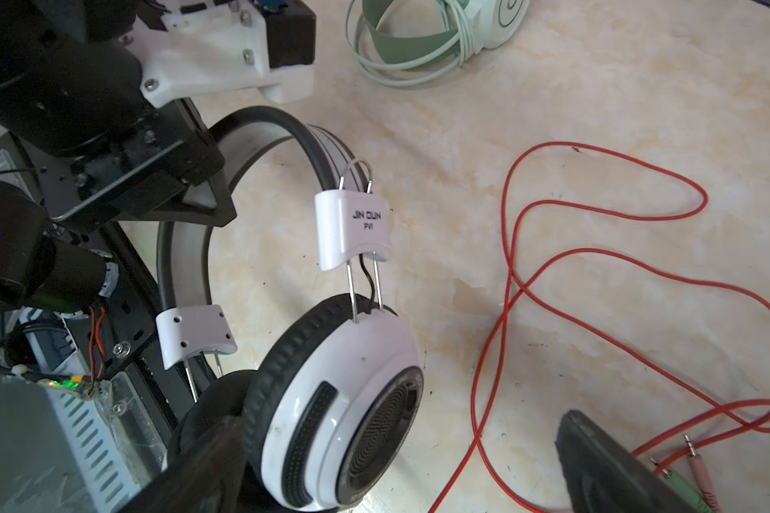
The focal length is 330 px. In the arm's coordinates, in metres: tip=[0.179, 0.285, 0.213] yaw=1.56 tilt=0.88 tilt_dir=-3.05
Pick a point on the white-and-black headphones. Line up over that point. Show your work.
White-and-black headphones: at (347, 411)
Where the gripper would land: (417, 413)
Error right in the picture ≈ -0.025 m
Error up in the picture ≈ 0.004 m
Picture right, in the arm's axes = (cos(yaw), sin(yaw)) = (cos(1.56), sin(1.56)) = (0.011, 1.000)
Picture up, in the arm's axes = (-sin(yaw), cos(yaw)) = (-1.000, 0.011)
Move = error right × picture right + error up × picture up = -0.025 × (0.011, 1.000) + 0.004 × (-1.000, 0.011) = (-0.004, -0.025) m
New position = tip + move = (0.179, 0.285) + (-0.004, -0.025) = (0.175, 0.260) m
Distance to move = √((-0.004)² + (-0.025)²) = 0.025 m
Lined up already (within 0.02 m)? 0.025 ≥ 0.02, so no
